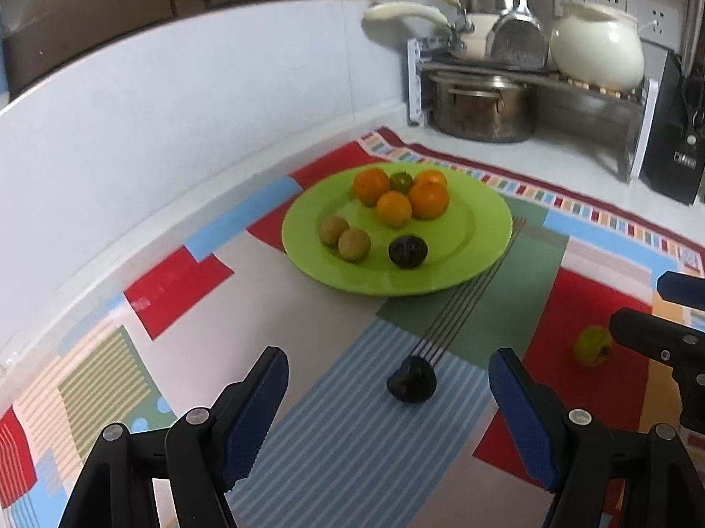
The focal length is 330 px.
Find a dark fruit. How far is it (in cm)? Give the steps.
Location: (412, 380)
Edge pixels: (398, 400), (430, 363)
Size in the image = sqrt((430 - 398)^2 + (400 - 363)^2) = 49 px
Actual size ≈ 2.8 cm
Depth = focal length * actual size / size in the image = 330 * 2.8 / 49 = 18.9 cm
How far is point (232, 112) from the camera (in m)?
0.306
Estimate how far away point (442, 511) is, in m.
0.135
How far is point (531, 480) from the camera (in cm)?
14.1
